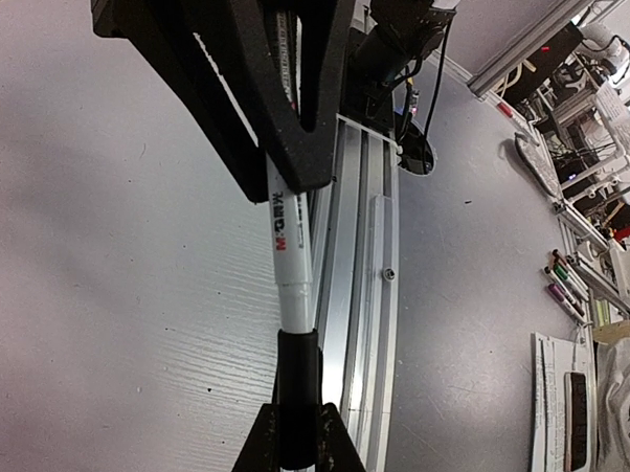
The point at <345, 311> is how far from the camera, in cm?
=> Estimated at 28.7 cm.
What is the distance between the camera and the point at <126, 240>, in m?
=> Depth: 0.235 m.
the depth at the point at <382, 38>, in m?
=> Maybe 0.375 m.
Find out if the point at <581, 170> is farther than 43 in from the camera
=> yep
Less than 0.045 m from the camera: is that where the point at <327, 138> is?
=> nope
